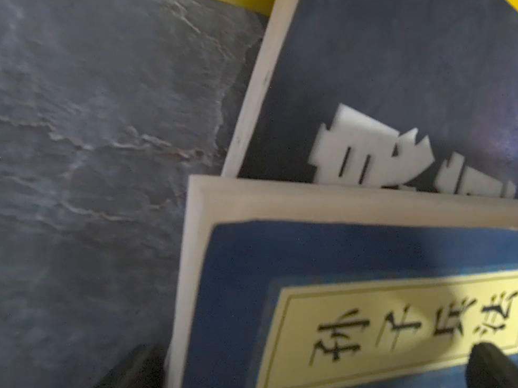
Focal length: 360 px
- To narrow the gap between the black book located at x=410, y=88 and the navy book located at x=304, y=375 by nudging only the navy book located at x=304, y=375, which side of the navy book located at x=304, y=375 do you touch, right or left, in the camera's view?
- left
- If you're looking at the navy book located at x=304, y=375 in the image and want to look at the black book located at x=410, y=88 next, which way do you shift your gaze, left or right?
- right
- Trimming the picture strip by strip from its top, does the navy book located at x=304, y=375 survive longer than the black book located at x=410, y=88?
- yes
